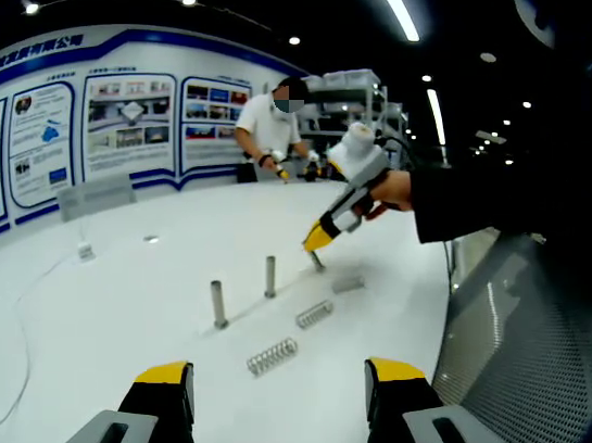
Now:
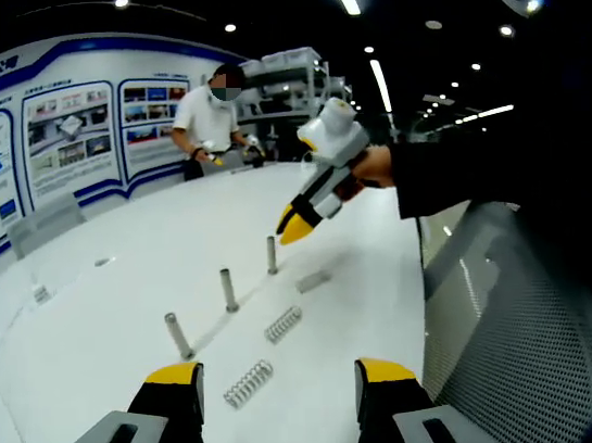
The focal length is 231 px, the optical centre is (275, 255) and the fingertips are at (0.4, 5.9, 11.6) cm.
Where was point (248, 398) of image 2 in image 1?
[270, 369]
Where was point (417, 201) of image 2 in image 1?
[434, 226]
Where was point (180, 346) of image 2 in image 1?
[217, 314]
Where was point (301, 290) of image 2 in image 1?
[335, 290]
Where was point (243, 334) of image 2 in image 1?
[276, 317]
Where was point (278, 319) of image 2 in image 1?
[310, 309]
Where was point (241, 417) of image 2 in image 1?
[260, 384]
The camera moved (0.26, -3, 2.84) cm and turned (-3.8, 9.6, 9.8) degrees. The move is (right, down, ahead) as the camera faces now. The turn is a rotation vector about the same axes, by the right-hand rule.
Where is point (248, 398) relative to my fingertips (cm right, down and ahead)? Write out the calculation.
In image 1: (270, 369)
Lens distortion: too large to triangulate
Depth ≈ 17.5 cm
Right of the camera ≈ -2.4 cm
Down from the camera ≈ 12.6 cm
Offset = (right, down, depth) - fingertips = (-2.4, 12.6, 17.5) - (0.4, 5.9, 11.6) = (-2.8, 6.7, 5.9) cm
Would the fingertips close on that exact spot? no
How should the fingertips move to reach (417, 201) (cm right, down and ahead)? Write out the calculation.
In image 1: (434, 226)
Lens distortion: too large to triangulate
Depth ≈ 25.9 cm
Right of the camera ≈ 18.9 cm
Down from the camera ≈ -7.2 cm
Offset = (right, down, depth) - fingertips = (18.9, -7.2, 25.9) - (0.4, 5.9, 11.6) = (18.5, -13.1, 14.3) cm
Would the fingertips close on that exact spot? no
